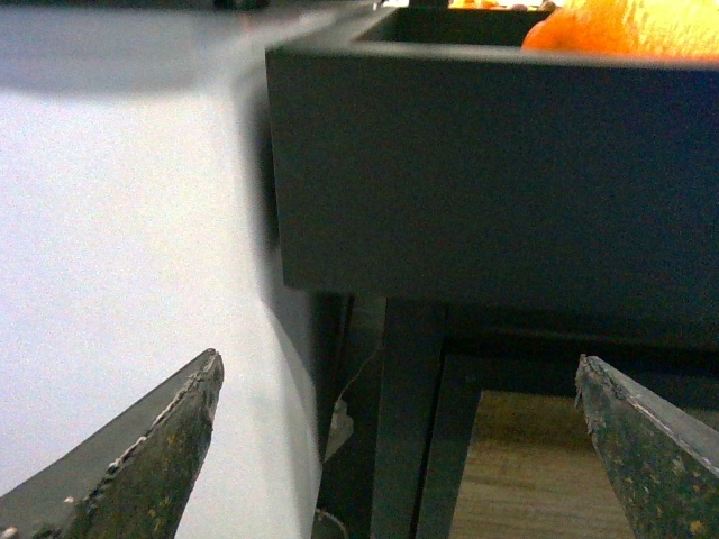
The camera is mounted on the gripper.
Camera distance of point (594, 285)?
8.0 inches

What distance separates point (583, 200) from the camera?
7.2 inches

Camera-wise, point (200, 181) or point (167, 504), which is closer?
Point (167, 504)

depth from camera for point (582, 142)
6.8 inches

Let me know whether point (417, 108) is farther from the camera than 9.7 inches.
No

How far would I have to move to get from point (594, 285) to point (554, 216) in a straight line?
1.7 inches

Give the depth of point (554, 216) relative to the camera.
7.4 inches

